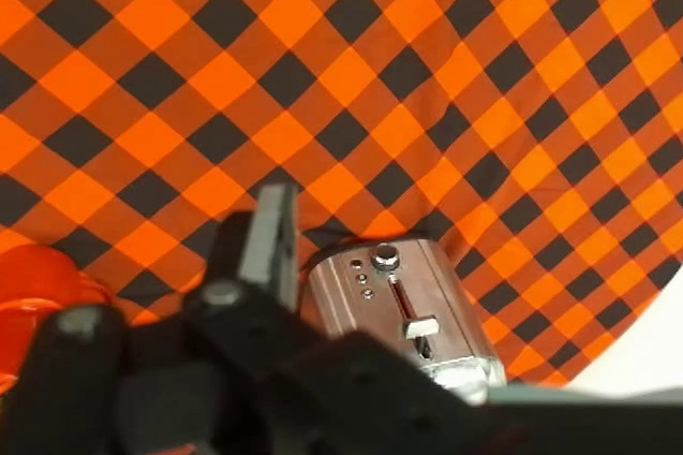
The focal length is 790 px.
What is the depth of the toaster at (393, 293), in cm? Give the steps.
Actual span ≈ 18.0 cm
Edge pixels: (321, 259), (488, 339)
Span in pixels = √((488 - 321)² + (339 - 259)²) = 185 px
Distance from the camera = focal length · actual span / span in pixels = 790 · 18.0 / 185 = 76.9 cm
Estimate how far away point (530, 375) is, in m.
1.022
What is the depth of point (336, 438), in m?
0.087
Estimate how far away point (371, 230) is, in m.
0.811
